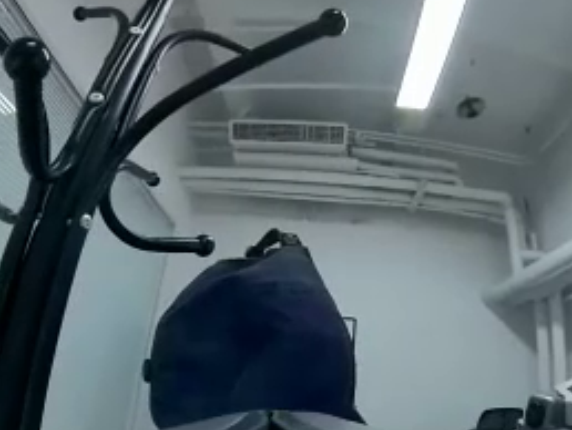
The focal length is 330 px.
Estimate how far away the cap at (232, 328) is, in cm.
17.8
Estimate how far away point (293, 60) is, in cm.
223.1
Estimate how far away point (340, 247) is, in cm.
265.4
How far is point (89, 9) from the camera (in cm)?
35.5
